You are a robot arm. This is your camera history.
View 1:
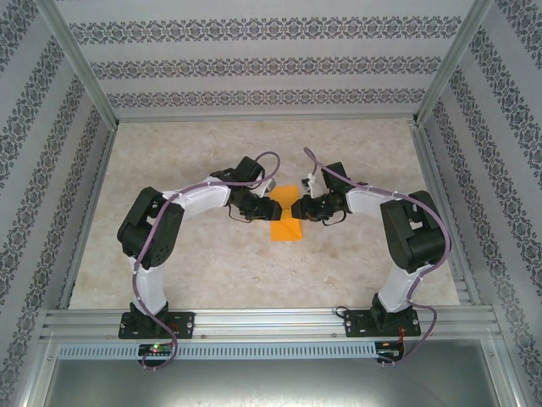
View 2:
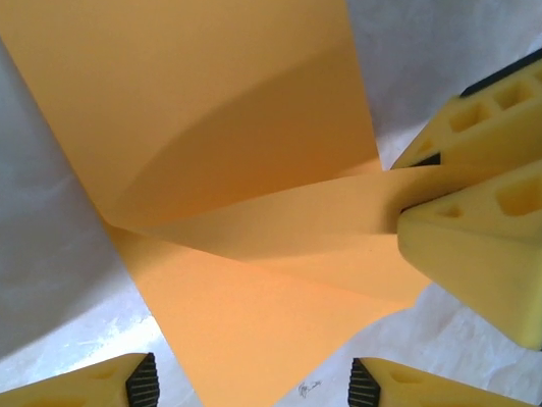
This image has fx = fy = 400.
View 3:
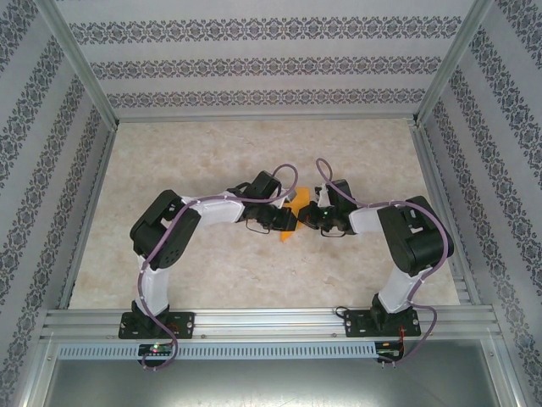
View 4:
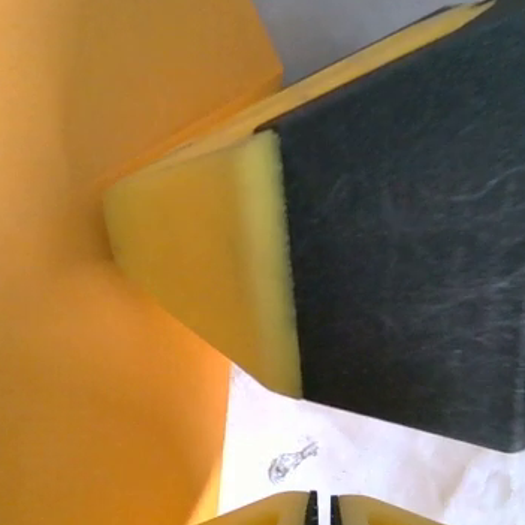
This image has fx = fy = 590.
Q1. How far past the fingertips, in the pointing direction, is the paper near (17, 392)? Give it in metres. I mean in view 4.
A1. Approximately 0.006 m.

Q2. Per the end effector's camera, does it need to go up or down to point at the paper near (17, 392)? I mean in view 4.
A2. Up.

